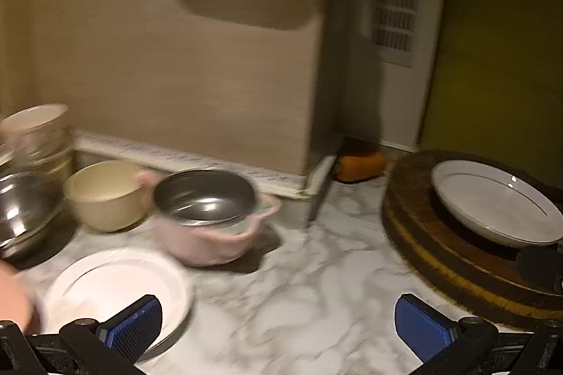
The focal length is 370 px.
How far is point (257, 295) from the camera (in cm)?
38.6
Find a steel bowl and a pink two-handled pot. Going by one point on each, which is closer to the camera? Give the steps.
Steel bowl: at (193, 198), depth ≈ 46.0 cm
Pink two-handled pot: at (196, 242), depth ≈ 37.6 cm
Comparison: 37.6 < 46.0
Answer: pink two-handled pot
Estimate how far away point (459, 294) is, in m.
0.379
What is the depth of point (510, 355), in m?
0.080
